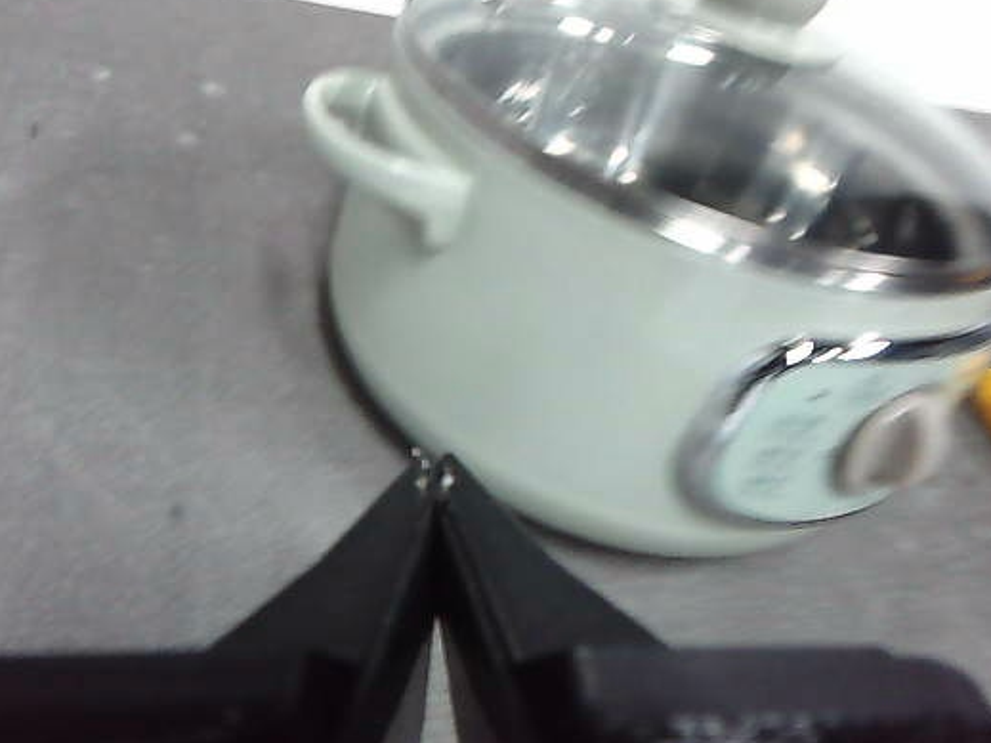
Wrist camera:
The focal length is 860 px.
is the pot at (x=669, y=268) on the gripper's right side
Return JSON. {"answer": true}
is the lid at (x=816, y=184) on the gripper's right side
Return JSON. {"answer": true}
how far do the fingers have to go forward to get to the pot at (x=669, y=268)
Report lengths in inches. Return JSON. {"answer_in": 4.4}
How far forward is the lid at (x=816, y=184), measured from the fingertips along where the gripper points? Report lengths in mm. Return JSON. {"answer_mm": 279}
